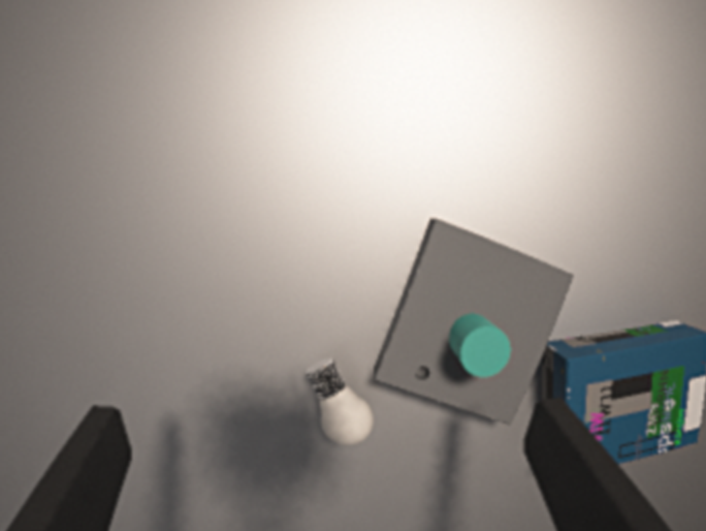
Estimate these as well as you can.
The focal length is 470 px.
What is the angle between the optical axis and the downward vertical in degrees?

Around 5 degrees.

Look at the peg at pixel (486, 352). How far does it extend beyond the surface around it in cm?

Around 2 centimeters.

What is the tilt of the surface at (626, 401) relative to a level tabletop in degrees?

Around 0 degrees.

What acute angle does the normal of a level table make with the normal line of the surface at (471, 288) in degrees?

Around 0 degrees.

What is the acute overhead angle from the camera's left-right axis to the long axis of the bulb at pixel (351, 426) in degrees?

Around 64 degrees.

